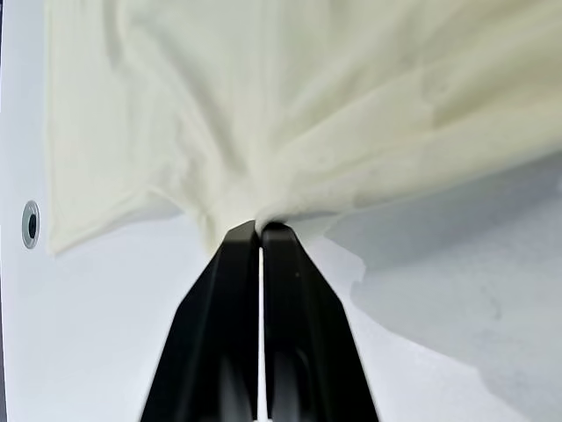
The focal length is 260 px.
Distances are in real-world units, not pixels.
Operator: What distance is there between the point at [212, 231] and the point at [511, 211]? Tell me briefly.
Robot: Looks like 137mm.
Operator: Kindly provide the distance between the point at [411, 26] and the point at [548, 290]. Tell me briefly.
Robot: They're about 110mm apart.
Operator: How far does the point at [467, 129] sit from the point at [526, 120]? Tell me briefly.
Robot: Around 17mm.
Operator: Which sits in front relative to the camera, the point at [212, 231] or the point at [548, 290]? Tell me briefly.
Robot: Going with the point at [548, 290].
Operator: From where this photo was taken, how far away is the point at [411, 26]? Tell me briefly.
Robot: I'd say 109mm.
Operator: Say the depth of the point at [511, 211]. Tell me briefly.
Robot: I'd estimate 90mm.
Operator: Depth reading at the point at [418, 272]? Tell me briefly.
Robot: I'd estimate 105mm.
